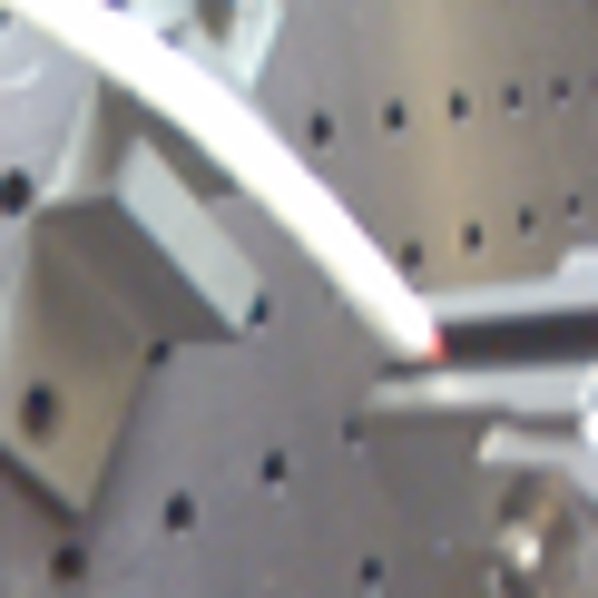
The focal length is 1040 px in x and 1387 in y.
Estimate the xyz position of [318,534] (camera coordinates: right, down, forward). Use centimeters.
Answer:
(0.4, 3.8, 21.8)

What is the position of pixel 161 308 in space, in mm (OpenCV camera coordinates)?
(-23, 1, 173)

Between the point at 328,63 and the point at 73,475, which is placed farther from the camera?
the point at 328,63

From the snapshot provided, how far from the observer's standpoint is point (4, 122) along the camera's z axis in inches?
6.68

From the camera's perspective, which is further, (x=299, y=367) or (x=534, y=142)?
(x=534, y=142)

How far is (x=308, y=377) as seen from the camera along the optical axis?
217 millimetres

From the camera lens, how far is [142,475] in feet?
0.61

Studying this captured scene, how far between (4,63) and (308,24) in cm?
7.4

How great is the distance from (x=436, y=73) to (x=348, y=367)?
63mm

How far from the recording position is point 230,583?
0.658ft

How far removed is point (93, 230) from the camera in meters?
0.16

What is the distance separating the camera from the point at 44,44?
0.576ft

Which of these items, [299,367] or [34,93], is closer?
[34,93]

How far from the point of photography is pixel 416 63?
0.806 ft

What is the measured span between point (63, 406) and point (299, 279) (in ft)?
0.20

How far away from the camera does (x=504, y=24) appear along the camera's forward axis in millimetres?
273

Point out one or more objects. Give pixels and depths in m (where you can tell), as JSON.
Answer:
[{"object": "cable", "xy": [191, 122]}, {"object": "fixture", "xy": [83, 289], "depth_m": 0.176}]

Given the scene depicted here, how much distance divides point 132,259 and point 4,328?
2.3cm
